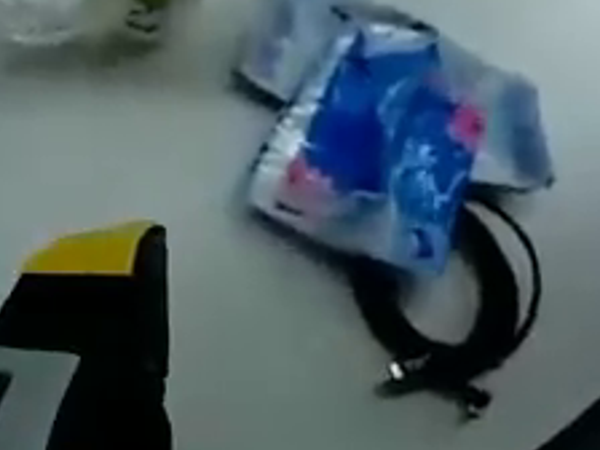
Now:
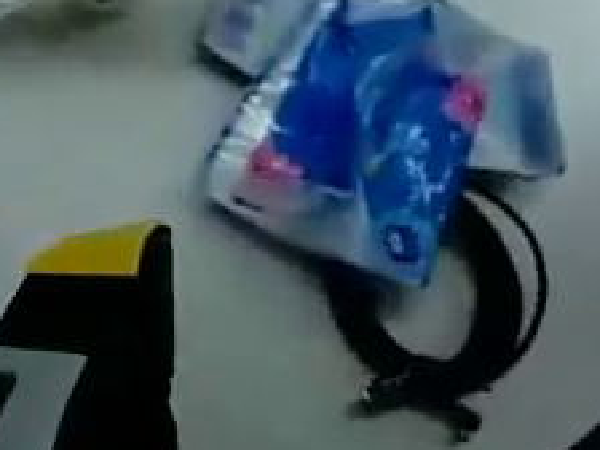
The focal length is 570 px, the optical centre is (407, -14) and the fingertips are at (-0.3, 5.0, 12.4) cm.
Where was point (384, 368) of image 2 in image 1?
[404, 352]
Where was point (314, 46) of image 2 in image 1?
[337, 76]
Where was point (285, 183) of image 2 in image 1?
[319, 191]
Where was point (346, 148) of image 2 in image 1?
[375, 159]
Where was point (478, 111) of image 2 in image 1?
[477, 132]
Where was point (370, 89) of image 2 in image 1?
[392, 109]
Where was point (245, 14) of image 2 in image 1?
[274, 47]
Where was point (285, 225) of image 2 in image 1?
[319, 227]
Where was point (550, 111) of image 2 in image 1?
[538, 133]
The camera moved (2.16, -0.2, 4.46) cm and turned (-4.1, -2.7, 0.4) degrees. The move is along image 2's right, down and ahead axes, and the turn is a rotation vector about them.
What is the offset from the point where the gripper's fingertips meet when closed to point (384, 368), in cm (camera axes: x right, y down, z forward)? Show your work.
Same point in image 1: (404, 352)
Lens distortion: significant, but it mostly cancels in the depth
Corrected for the turn = (404, 352) rotated by (4.1, 2.7, -0.4) degrees = (433, 297)
Parallax in y = 297 - 368 = -71 px
Pixels from centre = 297 - (-14) = 311 px
Depth = (focal length * move down - pixels from centre * move ahead) / parallax = (570 * (-0.2) - 311 * 4.46) / (-71) = (-114 - 1387.06) / (-71) = -1501.06 / (-71) = 21.1 cm
Right of the camera ~ -1.0 cm
Down from the camera ~ 16.9 cm
Offset = (right, down, depth) - fingertips = (-1.0, 16.9, 21.1) - (-0.3, 5.0, 12.4) = (-0.7, 11.9, 8.7) cm
Between the fingers? no
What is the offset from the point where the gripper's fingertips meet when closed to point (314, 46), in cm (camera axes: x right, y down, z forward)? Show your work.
Same point in image 1: (337, 76)
Lens distortion: small
Corrected for the turn = (337, 76) rotated by (4.1, 2.7, -0.4) degrees = (365, 35)
Parallax in x = 365 - 314 = 51 px
Pixels from centre = 365 - 407 = -42 px
Depth = (focal length * move right - pixels from centre * move ahead) / parallax = (570 * 2.16 - (-42) * 4.46) / 51 = (1231.2 - (-187.32)) / 51 = 1418.52 / 51 = 27.8 cm
Right of the camera = (x - centre x) * depth / focal length = (314 - 407) * 27.8 / 570 = -4.5 cm
Down from the camera = (y - centre y) * depth / focal length = (46 - (-14)) * 27.8 / 570 = 2.9 cm
Offset = (right, down, depth) - fingertips = (-4.5, 2.9, 27.8) - (-0.3, 5.0, 12.4) = (-4.2, -2.1, 15.4) cm
Between the fingers? no
